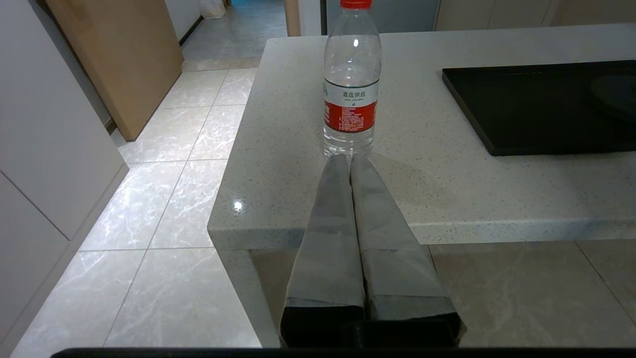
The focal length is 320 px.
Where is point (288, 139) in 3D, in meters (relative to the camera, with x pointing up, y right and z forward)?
(0.068, -0.048, 0.504)

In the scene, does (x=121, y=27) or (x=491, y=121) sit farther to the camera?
(x=121, y=27)

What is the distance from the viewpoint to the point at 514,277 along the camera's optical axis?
125.0 cm

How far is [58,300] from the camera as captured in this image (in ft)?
4.155

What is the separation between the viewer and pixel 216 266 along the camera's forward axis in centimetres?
134.0

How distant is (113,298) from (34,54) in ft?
3.301

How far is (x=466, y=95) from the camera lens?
22.15 inches

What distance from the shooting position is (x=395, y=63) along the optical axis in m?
0.693

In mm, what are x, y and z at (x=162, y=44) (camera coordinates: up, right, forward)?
(1095, -1249, 2553)

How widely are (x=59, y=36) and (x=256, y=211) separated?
1895mm

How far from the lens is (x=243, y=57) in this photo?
3.093 m

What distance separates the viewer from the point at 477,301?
1.193 metres

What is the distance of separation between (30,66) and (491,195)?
164.8cm

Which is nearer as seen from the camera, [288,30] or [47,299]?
[47,299]

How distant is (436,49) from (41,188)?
1519 mm

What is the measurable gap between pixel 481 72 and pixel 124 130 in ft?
6.854

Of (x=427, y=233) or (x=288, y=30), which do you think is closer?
(x=427, y=233)

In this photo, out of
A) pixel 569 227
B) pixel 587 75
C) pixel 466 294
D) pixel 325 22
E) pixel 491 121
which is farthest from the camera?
pixel 325 22

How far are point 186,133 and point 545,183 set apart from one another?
6.885 feet

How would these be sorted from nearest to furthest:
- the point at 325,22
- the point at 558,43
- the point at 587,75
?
1. the point at 587,75
2. the point at 558,43
3. the point at 325,22

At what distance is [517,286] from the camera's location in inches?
48.18

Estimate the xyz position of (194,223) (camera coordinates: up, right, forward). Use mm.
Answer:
(-191, -595, 1525)

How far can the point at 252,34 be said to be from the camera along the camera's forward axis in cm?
356.9
